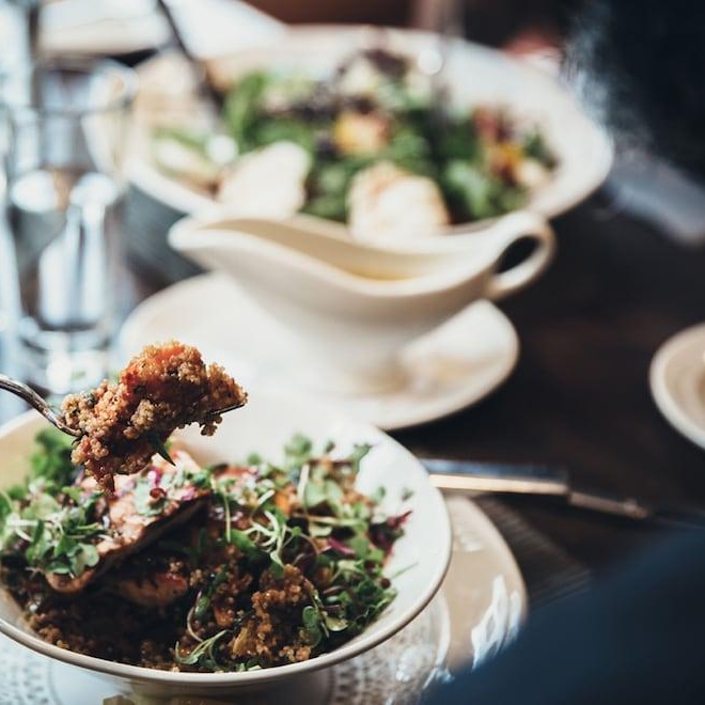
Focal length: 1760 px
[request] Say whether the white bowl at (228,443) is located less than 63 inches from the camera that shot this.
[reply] yes
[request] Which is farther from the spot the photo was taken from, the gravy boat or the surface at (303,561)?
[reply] the gravy boat
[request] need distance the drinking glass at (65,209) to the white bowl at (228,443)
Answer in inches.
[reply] ~6.9 inches
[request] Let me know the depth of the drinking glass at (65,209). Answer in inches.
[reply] ~32.3 inches
